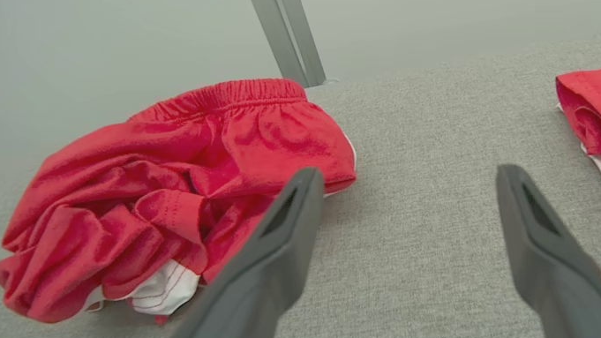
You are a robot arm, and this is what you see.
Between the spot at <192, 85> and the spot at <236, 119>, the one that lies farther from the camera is the spot at <192, 85>.
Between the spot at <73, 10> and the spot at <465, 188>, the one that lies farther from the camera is the spot at <73, 10>.
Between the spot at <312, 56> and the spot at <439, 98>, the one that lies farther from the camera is the spot at <312, 56>.
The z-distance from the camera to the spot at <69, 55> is 86.8 centimetres.
